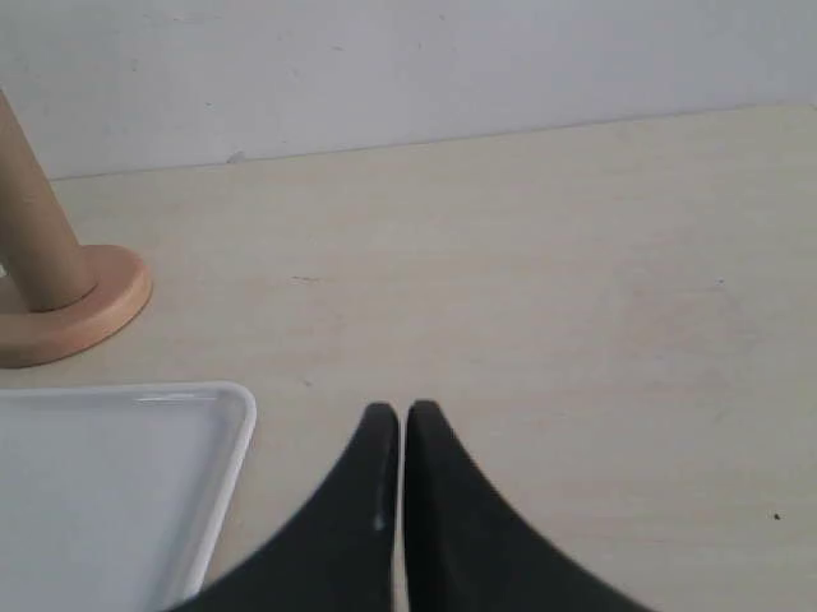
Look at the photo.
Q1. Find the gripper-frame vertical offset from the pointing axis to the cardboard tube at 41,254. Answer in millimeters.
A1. It's 64 millimeters down in the gripper's frame.

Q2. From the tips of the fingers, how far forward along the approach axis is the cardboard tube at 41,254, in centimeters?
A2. Estimated 31.7 centimeters.

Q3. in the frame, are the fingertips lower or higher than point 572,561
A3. The fingertips are higher in the frame.

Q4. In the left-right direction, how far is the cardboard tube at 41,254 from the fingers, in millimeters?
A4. Best guess: 247 millimeters left.

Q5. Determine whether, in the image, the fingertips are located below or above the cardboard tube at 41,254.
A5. In the image, the fingertips are below the cardboard tube at 41,254.

